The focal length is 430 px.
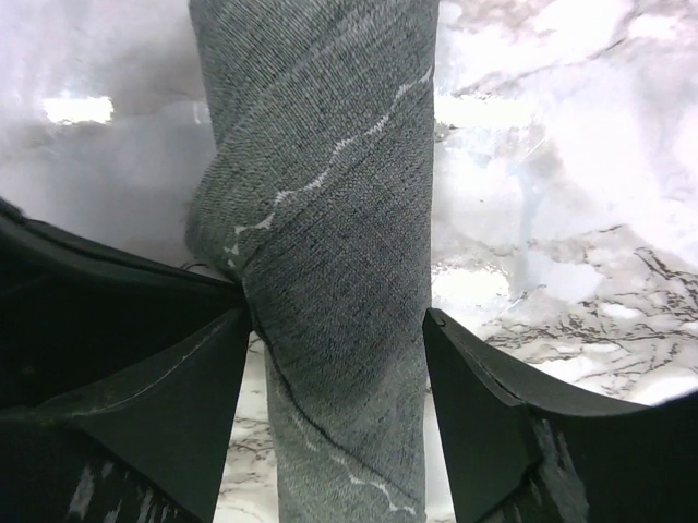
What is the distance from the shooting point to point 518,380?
84 millimetres

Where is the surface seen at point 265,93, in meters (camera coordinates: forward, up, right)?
(0.113, 0.045, -0.023)

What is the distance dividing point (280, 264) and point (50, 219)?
0.353 feet

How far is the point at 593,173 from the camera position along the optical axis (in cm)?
16.3

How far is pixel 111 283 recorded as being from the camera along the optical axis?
11.3 centimetres

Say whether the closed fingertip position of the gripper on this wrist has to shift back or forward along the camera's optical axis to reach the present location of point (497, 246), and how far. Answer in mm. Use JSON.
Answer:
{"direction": "forward", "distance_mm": 23}

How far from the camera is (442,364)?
0.12 metres

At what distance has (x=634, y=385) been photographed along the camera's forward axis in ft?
0.64

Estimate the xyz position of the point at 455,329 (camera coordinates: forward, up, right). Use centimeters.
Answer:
(12.2, -1.9, 2.9)

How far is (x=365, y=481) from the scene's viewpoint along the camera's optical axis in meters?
0.16

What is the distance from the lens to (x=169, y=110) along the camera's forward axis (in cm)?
15.6

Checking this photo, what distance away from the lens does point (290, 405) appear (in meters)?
0.15

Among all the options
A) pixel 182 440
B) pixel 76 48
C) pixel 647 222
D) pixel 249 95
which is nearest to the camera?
pixel 182 440

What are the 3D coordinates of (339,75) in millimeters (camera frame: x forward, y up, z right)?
(112, 49, -3)

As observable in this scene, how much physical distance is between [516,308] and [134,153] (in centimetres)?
16.5

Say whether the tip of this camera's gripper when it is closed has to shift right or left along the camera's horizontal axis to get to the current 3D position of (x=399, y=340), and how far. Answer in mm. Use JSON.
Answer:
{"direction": "right", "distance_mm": 23}

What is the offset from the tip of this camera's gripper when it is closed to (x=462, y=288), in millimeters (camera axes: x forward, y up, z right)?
(29, 9, 52)

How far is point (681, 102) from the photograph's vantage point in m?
0.15

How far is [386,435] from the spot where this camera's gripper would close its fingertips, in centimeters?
4.9

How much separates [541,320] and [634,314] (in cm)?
4.0

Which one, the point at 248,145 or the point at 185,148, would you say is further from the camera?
the point at 185,148

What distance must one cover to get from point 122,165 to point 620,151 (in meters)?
0.19

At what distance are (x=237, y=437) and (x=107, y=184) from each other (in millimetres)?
126

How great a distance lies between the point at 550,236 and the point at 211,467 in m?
0.15

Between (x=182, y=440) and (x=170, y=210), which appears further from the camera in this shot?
(x=170, y=210)

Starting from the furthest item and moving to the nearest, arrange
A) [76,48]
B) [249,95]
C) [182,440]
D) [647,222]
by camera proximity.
[647,222] → [76,48] → [249,95] → [182,440]

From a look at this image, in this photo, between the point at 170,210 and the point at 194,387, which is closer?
the point at 194,387
